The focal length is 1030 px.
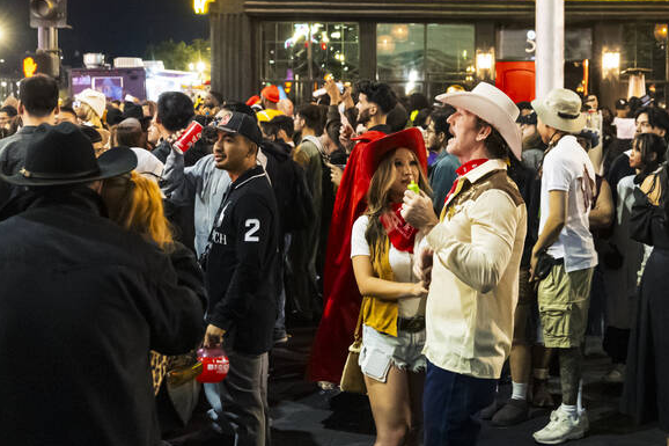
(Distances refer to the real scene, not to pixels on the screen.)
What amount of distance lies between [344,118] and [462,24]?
10.7m

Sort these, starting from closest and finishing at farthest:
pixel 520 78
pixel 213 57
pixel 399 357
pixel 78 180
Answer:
pixel 78 180 → pixel 399 357 → pixel 520 78 → pixel 213 57

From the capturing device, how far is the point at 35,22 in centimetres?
1338

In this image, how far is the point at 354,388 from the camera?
5426 mm

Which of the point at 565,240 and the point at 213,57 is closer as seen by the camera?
the point at 565,240

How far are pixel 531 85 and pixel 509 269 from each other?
1270 cm

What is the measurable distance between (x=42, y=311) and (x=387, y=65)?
62.1 ft

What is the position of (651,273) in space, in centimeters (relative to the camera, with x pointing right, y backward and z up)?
(193, -620, -31)

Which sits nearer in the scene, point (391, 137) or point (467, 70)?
point (391, 137)

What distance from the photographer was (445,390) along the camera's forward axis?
439 centimetres

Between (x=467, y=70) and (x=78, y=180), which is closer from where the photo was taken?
(x=78, y=180)

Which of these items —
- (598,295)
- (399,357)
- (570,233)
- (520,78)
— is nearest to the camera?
(399,357)

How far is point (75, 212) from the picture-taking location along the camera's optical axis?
2.93m

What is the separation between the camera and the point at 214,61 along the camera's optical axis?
2126cm

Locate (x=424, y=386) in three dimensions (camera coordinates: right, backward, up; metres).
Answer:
(0.42, -4.83, -0.76)

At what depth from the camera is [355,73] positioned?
2108 centimetres

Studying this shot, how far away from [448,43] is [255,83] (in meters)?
4.10

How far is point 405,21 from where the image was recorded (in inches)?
833

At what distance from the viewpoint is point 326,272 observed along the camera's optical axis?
250 inches

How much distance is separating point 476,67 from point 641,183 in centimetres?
1464

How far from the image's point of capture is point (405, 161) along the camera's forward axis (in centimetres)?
502

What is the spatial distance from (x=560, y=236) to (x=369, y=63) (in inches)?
567

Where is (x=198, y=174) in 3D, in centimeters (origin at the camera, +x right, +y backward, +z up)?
(-95, -730, 35)
